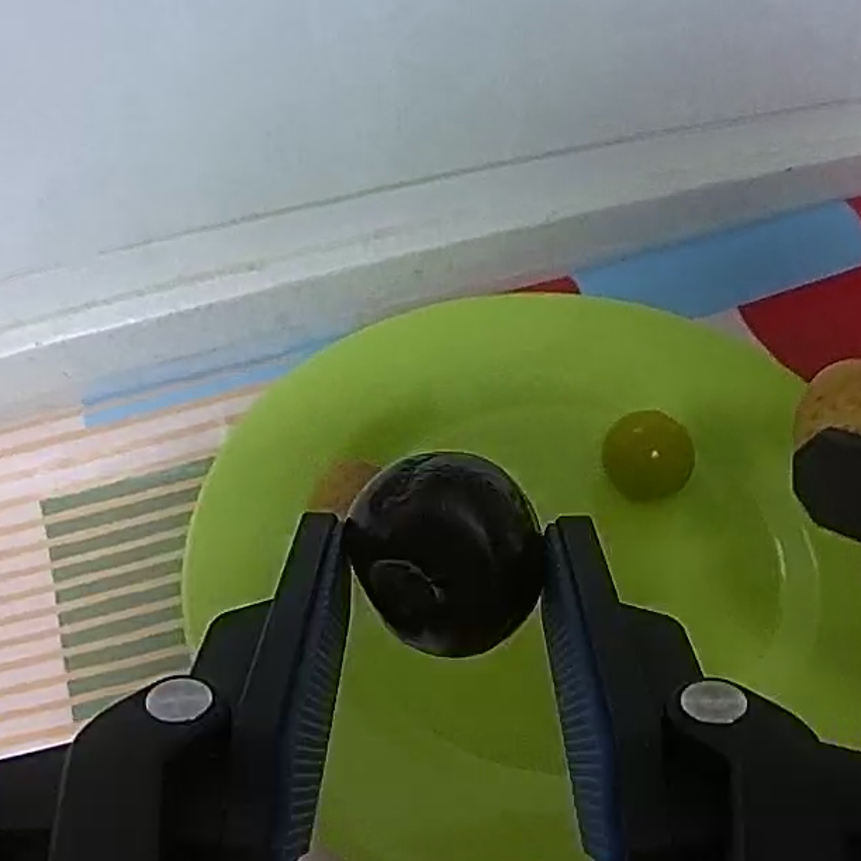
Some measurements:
<question>Were the dark fruit at column 442, row 543 and the green fruit at column 646, row 455 swapped, would the camera then see the dark fruit at column 442, row 543 to the left or right of the green fruit at column 646, row 455?</question>
<answer>Right</answer>
<question>If a depth image from this camera shows near things brighter, would the dark fruit at column 442, row 543 appear brighter than the green fruit at column 646, row 455?</question>
<answer>Yes</answer>
<question>To grab the dark fruit at column 442, row 543 from the side while staying clear of the green fruit at column 646, row 455, approach from its right or left side, camera's view?</question>
<answer>Left</answer>
<question>Sorting objects by depth in ascending order, with depth measured from the camera, which comes first, the green fruit at column 646, row 455 or the dark fruit at column 442, row 543?</question>
<answer>The dark fruit</answer>
